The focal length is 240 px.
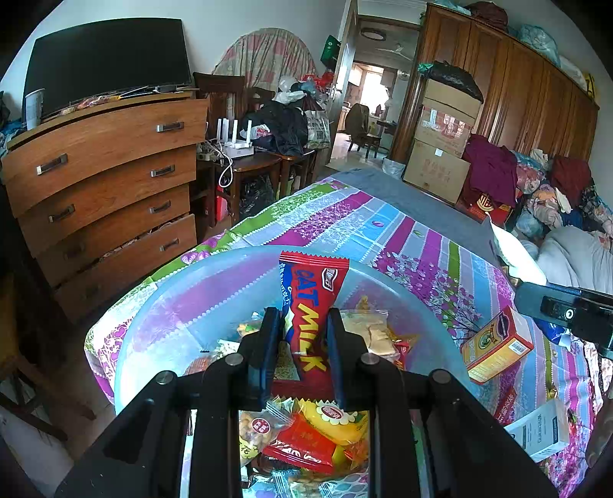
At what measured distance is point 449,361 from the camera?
0.217 metres

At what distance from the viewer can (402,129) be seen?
168.1 cm

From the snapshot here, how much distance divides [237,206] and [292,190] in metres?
0.661

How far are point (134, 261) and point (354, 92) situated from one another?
510.6 cm

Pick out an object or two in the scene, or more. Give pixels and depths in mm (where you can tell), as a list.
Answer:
- wooden dresser (104, 184)
- striped floral cover (383, 230): 677 mm
- orange box (498, 345): 274 mm
- pale blue plastic basin (169, 307)
- white box (540, 429)

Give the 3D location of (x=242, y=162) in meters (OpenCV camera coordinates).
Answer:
(-0.350, -0.521, 1.220)

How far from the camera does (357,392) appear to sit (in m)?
0.066

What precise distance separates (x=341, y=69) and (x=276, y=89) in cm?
69.7

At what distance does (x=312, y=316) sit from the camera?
108mm

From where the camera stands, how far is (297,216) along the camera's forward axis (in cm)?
62.7

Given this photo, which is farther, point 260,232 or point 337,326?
point 260,232

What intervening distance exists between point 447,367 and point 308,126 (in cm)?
188.2

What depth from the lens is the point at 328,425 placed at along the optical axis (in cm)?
16.6

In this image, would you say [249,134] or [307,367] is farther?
[249,134]

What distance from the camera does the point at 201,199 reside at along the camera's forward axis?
4.313 ft

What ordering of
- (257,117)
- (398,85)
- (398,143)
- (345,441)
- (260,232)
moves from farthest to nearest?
(398,85) → (398,143) → (257,117) → (260,232) → (345,441)

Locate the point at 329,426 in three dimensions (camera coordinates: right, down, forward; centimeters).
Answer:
(2.1, 14.8, 16.5)

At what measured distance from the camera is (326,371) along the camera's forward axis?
0.311 ft
